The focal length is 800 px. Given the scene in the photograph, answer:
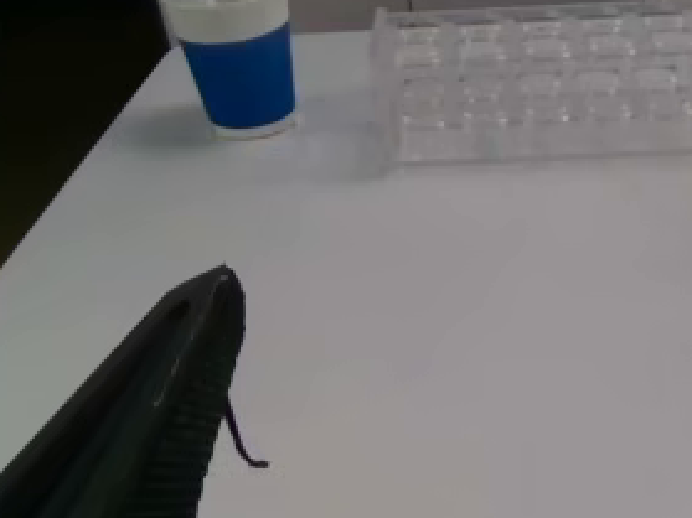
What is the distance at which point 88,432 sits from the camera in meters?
0.089

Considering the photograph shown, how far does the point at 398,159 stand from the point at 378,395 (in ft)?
0.654

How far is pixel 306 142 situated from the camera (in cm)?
54.7

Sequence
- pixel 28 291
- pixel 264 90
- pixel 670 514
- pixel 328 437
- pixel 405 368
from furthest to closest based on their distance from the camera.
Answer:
pixel 264 90 → pixel 28 291 → pixel 405 368 → pixel 328 437 → pixel 670 514

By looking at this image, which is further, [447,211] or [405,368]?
[447,211]

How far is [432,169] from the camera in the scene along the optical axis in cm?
49.5

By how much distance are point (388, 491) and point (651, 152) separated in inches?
11.32

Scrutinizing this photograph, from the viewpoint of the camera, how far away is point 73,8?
341.8 cm

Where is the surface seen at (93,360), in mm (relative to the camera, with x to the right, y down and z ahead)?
(-116, 49, 395)

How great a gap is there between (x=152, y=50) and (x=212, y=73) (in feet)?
8.385

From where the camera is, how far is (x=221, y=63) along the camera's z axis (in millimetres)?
525

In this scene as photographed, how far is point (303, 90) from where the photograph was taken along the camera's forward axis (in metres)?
0.615

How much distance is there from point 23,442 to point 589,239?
285 millimetres

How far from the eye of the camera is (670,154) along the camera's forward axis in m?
0.473

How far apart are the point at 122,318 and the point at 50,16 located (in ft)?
10.681

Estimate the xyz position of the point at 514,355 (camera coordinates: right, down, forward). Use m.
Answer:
(0.076, 0.044, 0.353)

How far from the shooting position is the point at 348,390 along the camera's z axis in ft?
1.155

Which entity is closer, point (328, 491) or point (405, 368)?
point (328, 491)

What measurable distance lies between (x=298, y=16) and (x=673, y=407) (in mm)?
1190

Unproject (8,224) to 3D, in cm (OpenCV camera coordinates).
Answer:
(-81.7, -7.9, 213.2)

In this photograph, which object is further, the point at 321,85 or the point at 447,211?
the point at 321,85

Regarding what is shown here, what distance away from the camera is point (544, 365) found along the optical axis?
0.344 metres

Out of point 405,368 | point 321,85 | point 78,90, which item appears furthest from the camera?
point 78,90
